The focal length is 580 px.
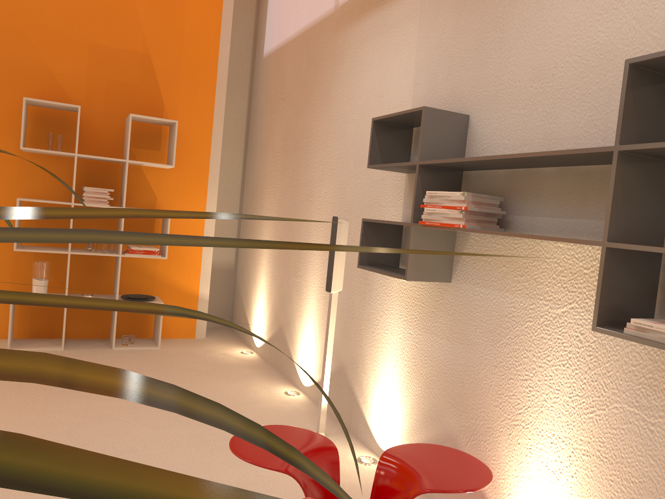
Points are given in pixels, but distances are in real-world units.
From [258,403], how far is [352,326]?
898 millimetres

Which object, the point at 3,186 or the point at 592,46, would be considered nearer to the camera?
the point at 592,46

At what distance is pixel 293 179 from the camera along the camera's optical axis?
469 centimetres

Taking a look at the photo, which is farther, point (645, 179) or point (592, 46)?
point (592, 46)

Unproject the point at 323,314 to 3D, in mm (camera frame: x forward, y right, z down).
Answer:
(4009, -61, 450)

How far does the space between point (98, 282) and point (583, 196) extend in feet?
14.3

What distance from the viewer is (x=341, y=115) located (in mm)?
3942

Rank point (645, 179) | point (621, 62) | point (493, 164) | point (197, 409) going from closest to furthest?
point (197, 409) → point (645, 179) → point (621, 62) → point (493, 164)

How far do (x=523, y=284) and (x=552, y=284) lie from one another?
15 cm

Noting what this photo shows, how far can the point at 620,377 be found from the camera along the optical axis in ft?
6.18

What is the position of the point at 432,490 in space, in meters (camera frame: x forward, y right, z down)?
(1.91, 0.33, 0.80)

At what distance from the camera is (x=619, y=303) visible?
1.72m

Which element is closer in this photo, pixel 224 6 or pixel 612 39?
pixel 612 39

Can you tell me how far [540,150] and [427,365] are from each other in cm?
119

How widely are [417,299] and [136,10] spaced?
3.87 meters

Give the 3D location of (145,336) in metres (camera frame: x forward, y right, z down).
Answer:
(5.41, -1.75, 0.81)

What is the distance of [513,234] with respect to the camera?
2017 millimetres

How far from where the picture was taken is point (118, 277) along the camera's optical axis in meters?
4.88

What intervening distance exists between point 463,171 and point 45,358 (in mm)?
2574

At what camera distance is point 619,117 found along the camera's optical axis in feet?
5.44

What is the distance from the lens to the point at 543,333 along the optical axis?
2192 millimetres

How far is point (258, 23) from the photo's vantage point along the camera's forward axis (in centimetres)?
587

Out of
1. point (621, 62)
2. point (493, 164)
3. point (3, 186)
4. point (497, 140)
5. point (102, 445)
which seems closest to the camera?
point (621, 62)
